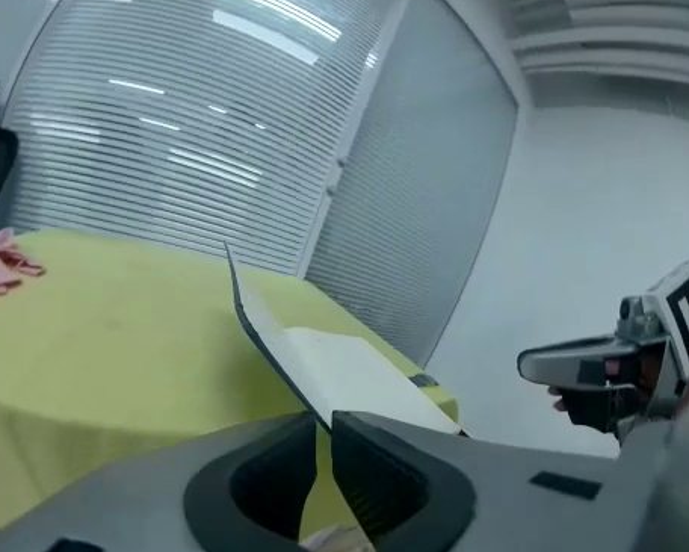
<question>what is distance of the surface at 269,227 to the camera
Roughly is fine. Tell me briefly.</question>
<answer>I'd estimate 67 centimetres.</answer>
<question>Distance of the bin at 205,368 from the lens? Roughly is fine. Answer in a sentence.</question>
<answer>I'd need a view that shows the bin, and this one doesn't.</answer>
<question>Do you see a notebook anywhere?</question>
<answer>Yes.</answer>
